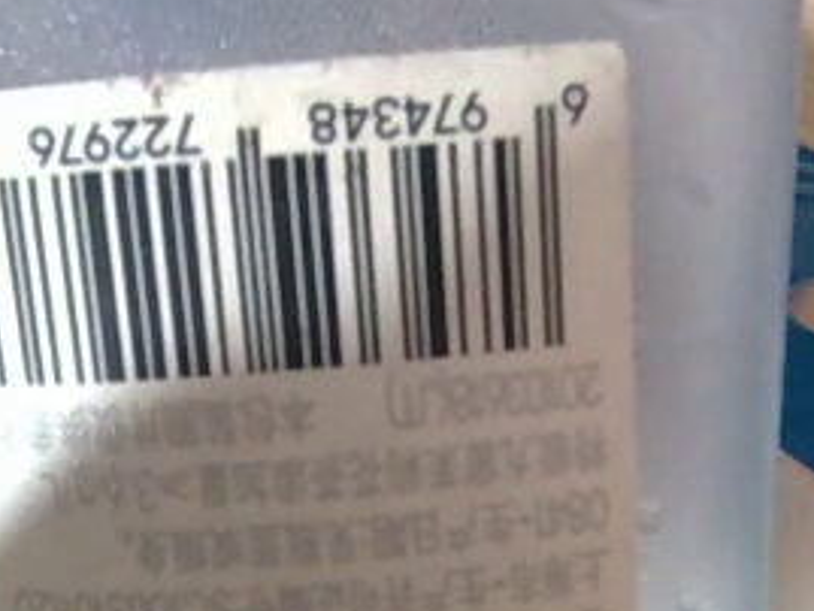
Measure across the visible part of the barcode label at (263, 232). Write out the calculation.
Actual size ~ 1.1 cm
Edges: (255, 127), (274, 371)
Apparent size = sqrt((274 - 255)**2 + (371 - 127)**2) = 245 px
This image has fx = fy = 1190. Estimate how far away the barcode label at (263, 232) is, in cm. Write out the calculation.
Distance from the camera = focal length * actual size / apparent size = 1190 * 1.1 / 245 = 5.3 cm
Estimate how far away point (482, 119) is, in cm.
5.6
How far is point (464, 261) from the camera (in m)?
0.057
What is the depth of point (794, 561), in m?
0.692
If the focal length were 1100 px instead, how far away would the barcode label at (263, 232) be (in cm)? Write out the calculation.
Distance from the camera = focal length * actual size / apparent size = 1100 * 1.1 / 245 = 4.9 cm
